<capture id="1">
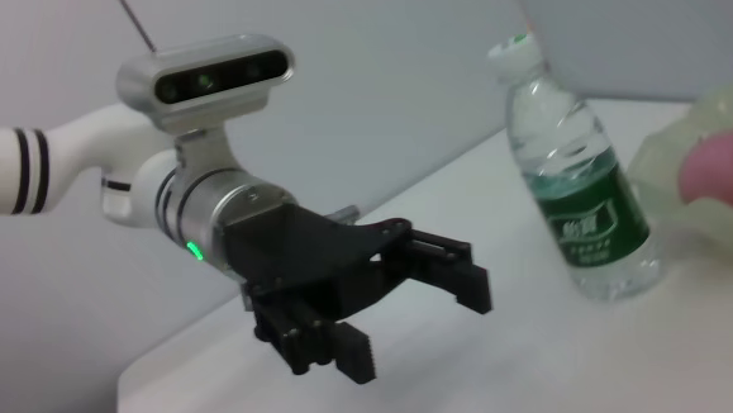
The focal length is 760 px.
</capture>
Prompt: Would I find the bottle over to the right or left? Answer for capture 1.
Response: right

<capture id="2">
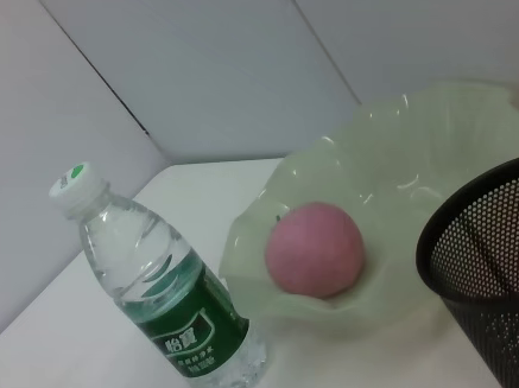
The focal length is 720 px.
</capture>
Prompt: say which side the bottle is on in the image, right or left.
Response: left

